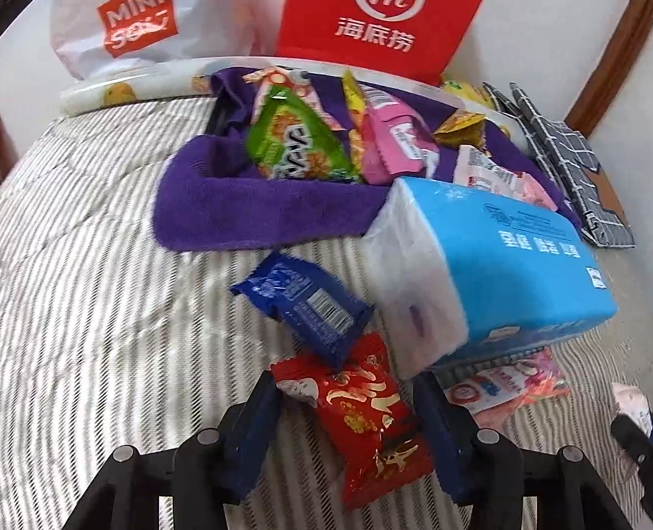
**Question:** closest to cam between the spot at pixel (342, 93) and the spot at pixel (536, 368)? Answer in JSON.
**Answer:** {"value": "spot at pixel (536, 368)"}

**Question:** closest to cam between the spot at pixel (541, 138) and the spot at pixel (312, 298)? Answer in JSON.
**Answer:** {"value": "spot at pixel (312, 298)"}

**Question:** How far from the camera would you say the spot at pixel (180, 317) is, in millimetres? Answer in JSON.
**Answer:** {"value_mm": 131}

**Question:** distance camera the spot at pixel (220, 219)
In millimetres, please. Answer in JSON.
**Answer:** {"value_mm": 144}

